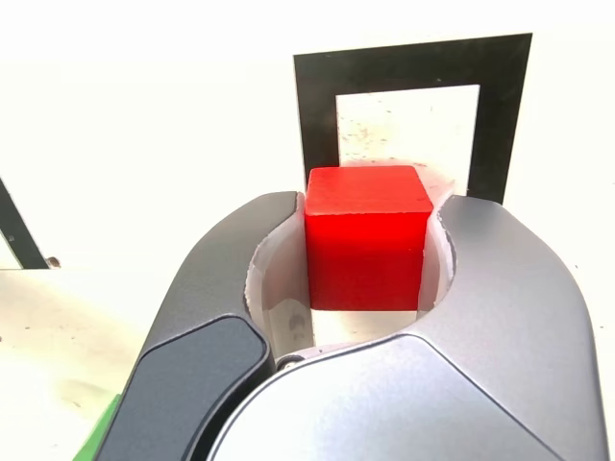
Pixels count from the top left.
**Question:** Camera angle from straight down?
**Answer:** 30°

